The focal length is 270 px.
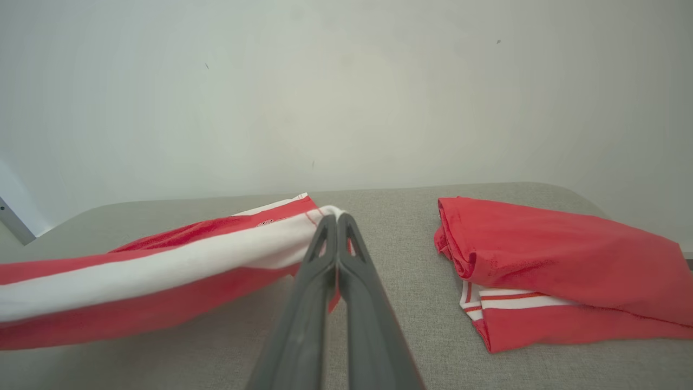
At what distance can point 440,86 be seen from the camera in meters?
0.503

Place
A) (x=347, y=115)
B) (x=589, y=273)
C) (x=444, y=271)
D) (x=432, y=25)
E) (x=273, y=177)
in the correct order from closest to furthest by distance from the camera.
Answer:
(x=589, y=273) < (x=444, y=271) < (x=432, y=25) < (x=347, y=115) < (x=273, y=177)

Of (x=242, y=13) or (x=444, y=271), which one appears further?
(x=242, y=13)

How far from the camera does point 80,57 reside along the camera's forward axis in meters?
0.614

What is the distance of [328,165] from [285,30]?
27.8cm

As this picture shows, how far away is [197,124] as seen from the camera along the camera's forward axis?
0.642m

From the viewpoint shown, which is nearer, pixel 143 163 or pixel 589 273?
pixel 589 273

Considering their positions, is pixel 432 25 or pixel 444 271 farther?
pixel 432 25

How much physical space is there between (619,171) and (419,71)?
444 mm

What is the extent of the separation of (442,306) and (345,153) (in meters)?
0.431

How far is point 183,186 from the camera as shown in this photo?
0.747 metres

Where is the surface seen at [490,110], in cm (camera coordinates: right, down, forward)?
(27.3, -19.8, 50.7)

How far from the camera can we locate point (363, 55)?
50.2 cm

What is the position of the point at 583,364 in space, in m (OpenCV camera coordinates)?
(0.181, 0.116, 0.195)

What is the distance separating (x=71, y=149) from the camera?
30.20 inches

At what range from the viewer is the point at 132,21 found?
54.9 cm

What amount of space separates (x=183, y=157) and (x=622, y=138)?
97.7 centimetres

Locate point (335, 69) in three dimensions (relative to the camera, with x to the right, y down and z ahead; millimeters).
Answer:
(-24, -286, 523)

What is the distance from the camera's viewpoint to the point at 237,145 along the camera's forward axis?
651 mm

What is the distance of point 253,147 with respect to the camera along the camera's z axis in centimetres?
64.5

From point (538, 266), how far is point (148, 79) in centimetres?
82.1

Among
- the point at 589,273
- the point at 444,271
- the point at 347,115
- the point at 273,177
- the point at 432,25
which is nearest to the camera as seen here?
the point at 589,273

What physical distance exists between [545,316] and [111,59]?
3.064ft
